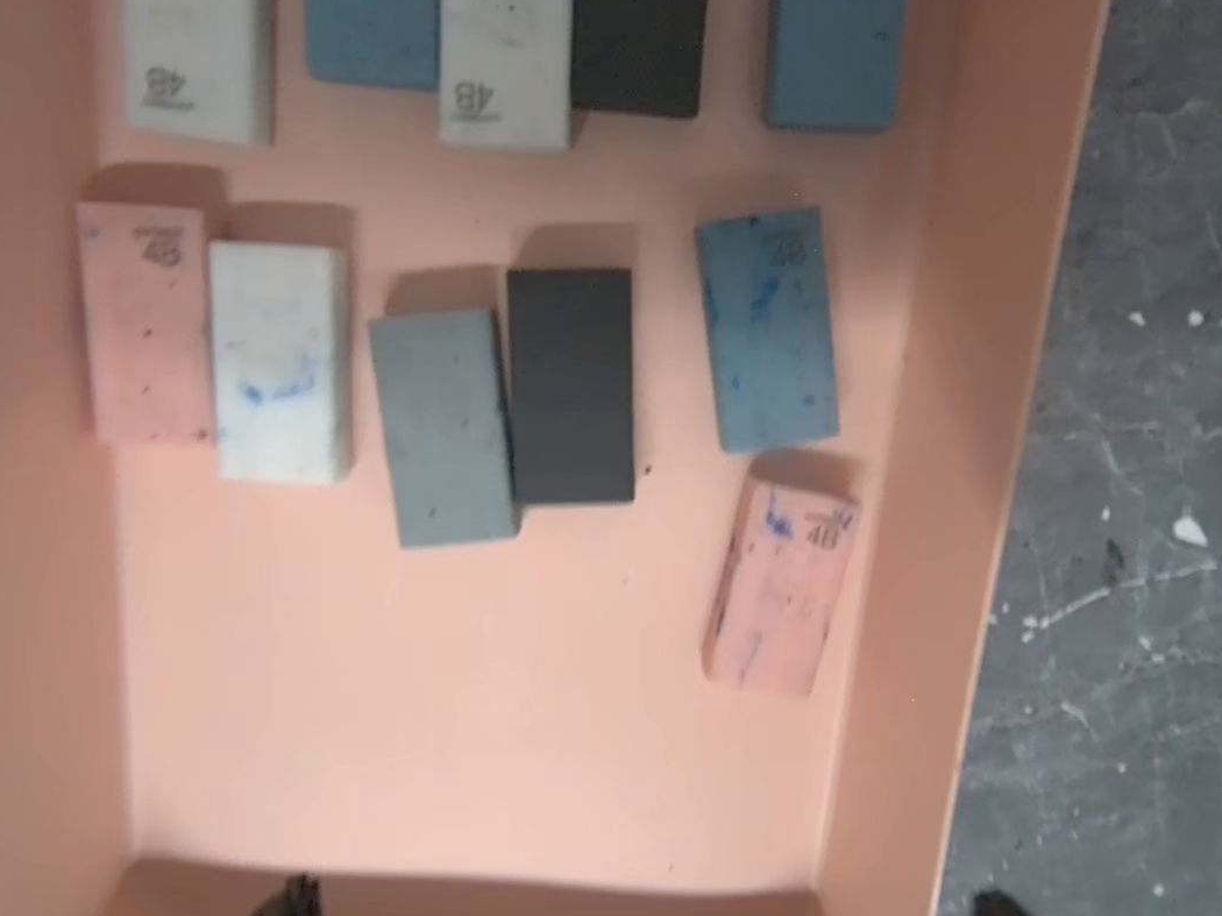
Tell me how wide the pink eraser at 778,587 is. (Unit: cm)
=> Approximately 2.7 cm
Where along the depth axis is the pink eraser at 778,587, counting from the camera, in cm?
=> Approximately 17.1 cm
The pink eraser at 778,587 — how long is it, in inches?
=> Approximately 1.8 in
